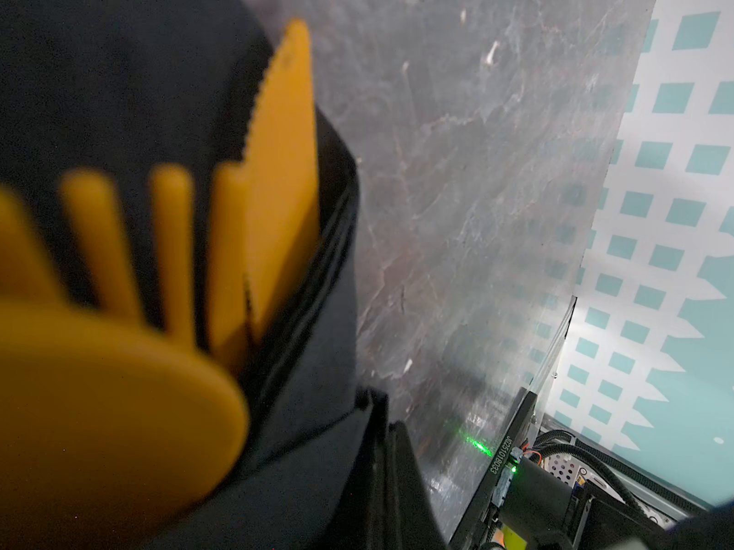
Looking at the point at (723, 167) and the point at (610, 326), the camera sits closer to the point at (723, 167).
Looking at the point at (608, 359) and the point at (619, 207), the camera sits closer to the point at (619, 207).
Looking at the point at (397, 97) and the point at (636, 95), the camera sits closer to the point at (397, 97).
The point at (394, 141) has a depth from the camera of 6.8cm.
